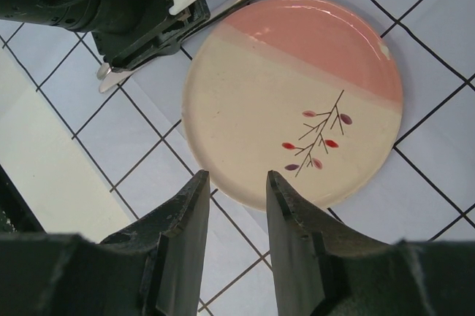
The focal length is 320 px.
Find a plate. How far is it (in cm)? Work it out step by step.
Location: (294, 90)
Endpoints: (183, 108), (402, 98)
Apparent span = sqrt((402 - 183)**2 + (108 - 98)**2) = 219 px
Real span ~ 20.9 cm
Depth = focal length * real span / apparent span = 320 * 20.9 / 219 = 30.5 cm
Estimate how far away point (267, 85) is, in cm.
31.3
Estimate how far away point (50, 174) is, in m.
0.383
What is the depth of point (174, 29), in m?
0.245
